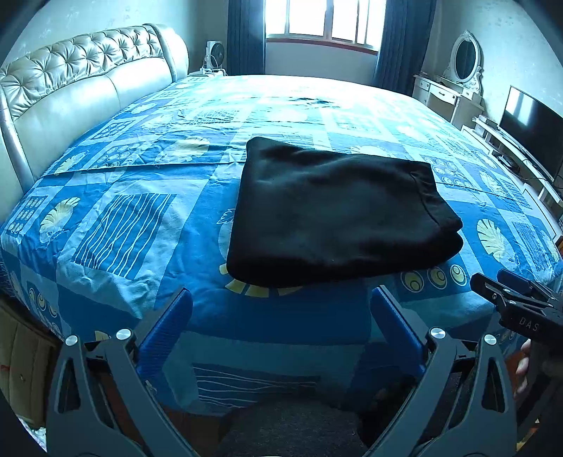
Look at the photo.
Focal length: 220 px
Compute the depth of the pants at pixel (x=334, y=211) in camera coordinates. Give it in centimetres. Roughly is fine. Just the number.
24
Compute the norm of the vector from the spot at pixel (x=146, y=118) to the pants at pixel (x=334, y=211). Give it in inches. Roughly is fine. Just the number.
32
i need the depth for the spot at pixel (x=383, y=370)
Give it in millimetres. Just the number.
180
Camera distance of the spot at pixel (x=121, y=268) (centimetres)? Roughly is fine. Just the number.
22
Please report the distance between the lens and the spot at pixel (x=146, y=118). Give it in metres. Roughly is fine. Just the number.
0.64
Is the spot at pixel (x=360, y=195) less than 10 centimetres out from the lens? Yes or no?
No.
